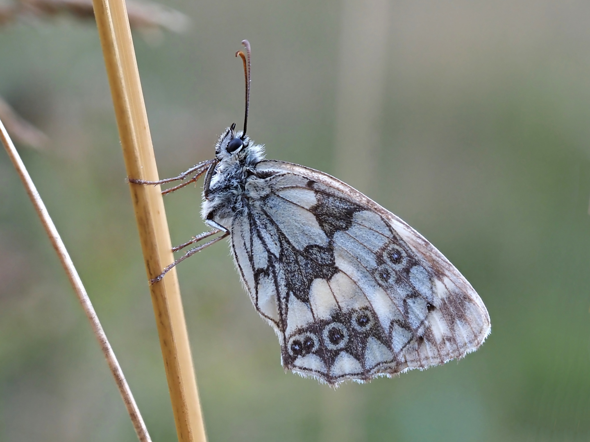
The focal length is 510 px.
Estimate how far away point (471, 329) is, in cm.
4.3
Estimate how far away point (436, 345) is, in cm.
4.4
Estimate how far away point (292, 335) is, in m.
0.046
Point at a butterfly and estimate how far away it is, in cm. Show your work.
Location: (332, 267)
Endpoints: (200, 164), (454, 358)
Span in the image = √((454 - 200)² + (358 - 164)²) = 320 px
Physical span ≈ 2.9 cm
Distance = focal length × physical span / span in the image = 510 × 2.9 / 320 = 4.6 cm
